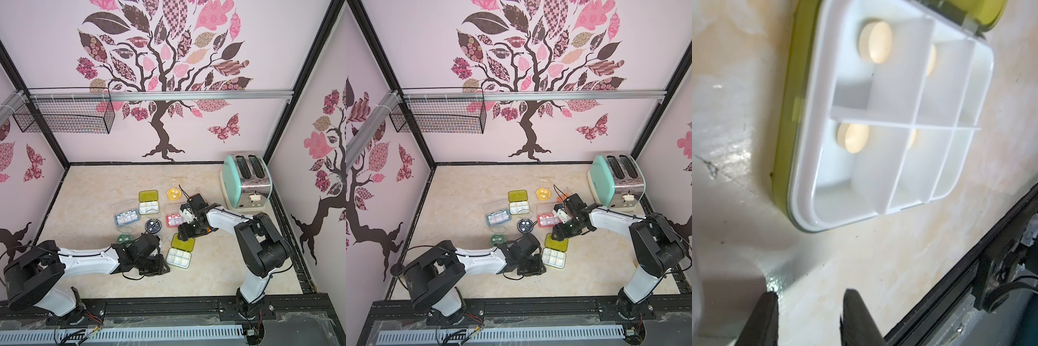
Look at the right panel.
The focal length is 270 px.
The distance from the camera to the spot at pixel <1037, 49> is 211 mm.
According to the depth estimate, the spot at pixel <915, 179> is 111 mm from the camera.
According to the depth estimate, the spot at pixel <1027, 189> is 335 mm from the camera.
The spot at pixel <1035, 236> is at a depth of 322 mm.
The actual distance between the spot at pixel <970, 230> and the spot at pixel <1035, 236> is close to 122 mm.
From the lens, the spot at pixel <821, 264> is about 111 mm away.
